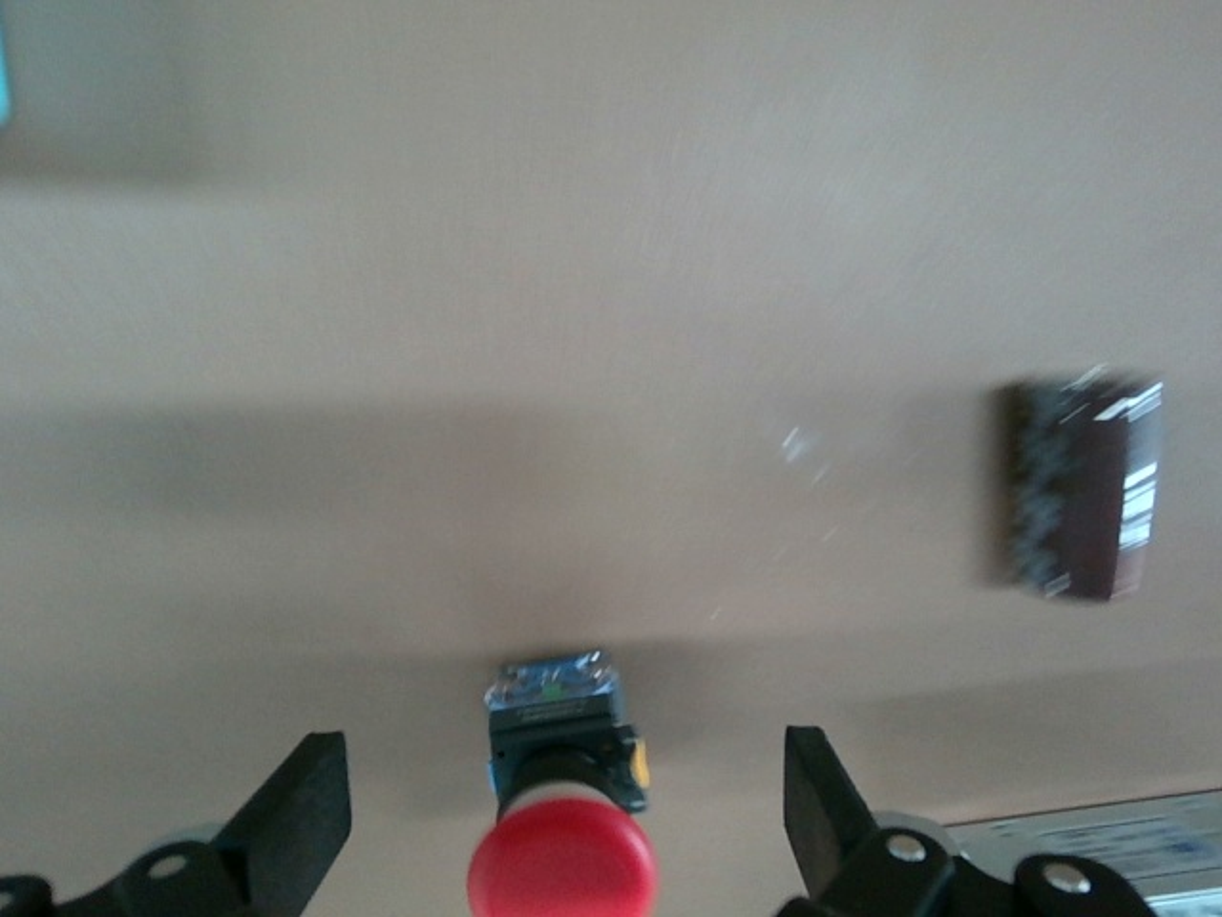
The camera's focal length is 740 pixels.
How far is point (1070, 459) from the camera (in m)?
0.202
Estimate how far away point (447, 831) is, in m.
0.222
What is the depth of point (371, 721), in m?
0.213
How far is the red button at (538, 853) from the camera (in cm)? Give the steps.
Actual size ≈ 3.5 cm
Edge pixels: (474, 853), (653, 853)
Size in the image = 653 - 474 = 179 px
Distance = focal length · actual size / size in the image = 740 · 3.5 / 179 = 14.5 cm
